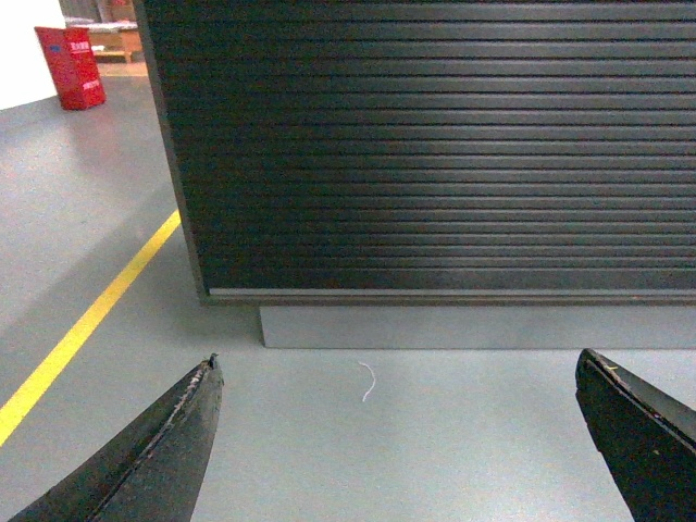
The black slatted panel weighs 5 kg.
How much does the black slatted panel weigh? 5 kg
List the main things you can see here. Black slatted panel, grey floor, yellow line, red object, thin pale strand, two gripper fingers
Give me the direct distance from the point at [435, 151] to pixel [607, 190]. 28.7 centimetres.
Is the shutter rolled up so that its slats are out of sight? No, its dark slats are in plain view.
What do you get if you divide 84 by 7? Dividing 84 by 7 gives 12.
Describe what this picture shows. Two dark gripper fingers point across a smooth grey floor toward a large black slatted panel, with a yellow line and a red object off to the left.
